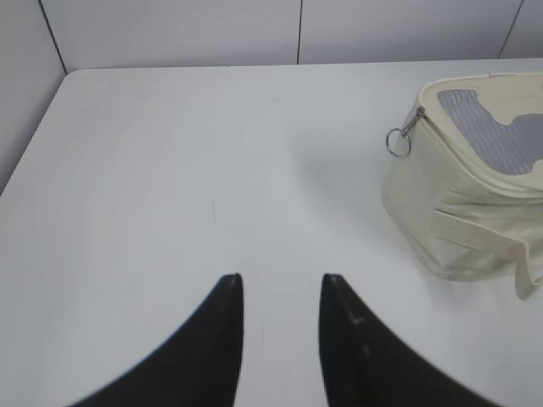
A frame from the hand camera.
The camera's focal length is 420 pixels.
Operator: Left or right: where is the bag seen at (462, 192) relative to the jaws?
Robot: Right.
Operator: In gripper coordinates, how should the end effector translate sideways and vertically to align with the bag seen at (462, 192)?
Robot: 15.2 centimetres to the right and 5.3 centimetres down.
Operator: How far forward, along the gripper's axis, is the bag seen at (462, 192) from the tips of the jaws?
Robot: About 21.9 centimetres.
